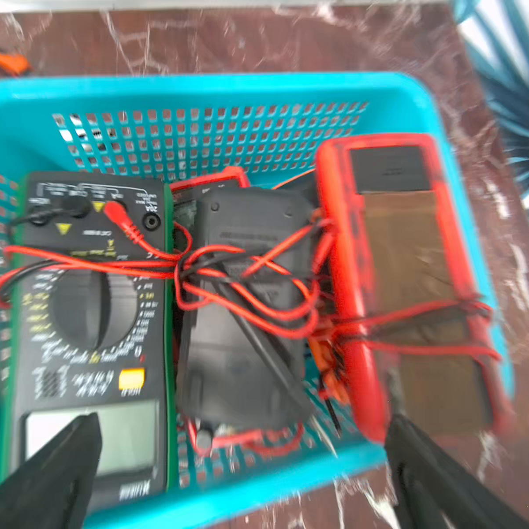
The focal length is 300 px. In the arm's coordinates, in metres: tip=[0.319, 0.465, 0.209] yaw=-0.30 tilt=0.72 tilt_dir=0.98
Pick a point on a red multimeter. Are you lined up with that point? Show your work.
Red multimeter: at (400, 261)
Spot straight below the gripper: (212, 394)
Gap right in the image ≈ 0.116 m
Gap up in the image ≈ 0.071 m
Image right, in the arm's axes = (cos(yaw), sin(yaw)) = (cos(-0.30), sin(-0.30)) = (0.955, -0.296)
Image up, in the arm's axes = (-sin(yaw), cos(yaw)) = (0.296, 0.955)
Move = gap right × image right + gap up × image up = 0.116 × (0.955, -0.296) + 0.071 × (0.296, 0.955) = (0.132, 0.033) m
Target = tip + move = (0.319, 0.465) + (0.132, 0.033) = (0.451, 0.498) m
Length of the move = √(0.132² + 0.033²) = 0.136 m
Lined up (within 0.02 m)? 0.136 ≥ 0.02, so no
